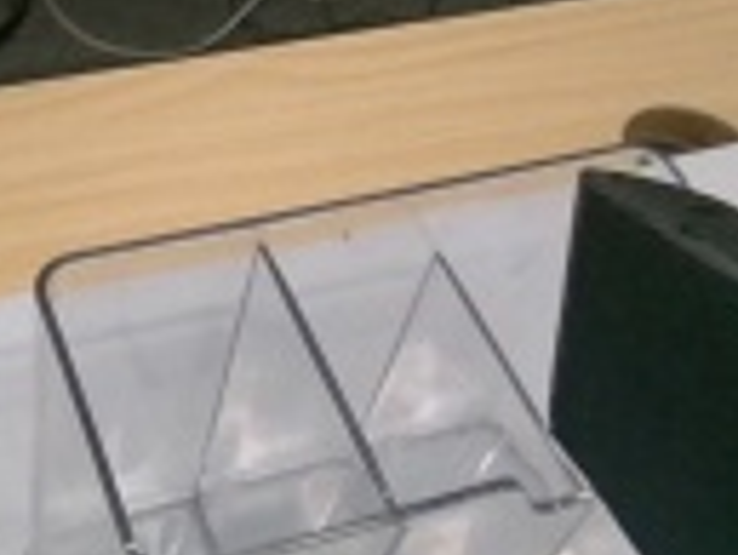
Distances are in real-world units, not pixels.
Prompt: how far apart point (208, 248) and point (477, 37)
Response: 27.1 centimeters

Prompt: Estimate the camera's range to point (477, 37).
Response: 47.1 centimeters

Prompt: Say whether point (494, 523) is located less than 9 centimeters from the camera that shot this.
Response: no

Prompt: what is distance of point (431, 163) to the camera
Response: 42.4 centimeters

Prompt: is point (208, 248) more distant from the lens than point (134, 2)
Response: no

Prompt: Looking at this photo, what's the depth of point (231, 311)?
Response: 24.1 centimeters

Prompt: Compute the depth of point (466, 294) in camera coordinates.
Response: 25.4 centimeters

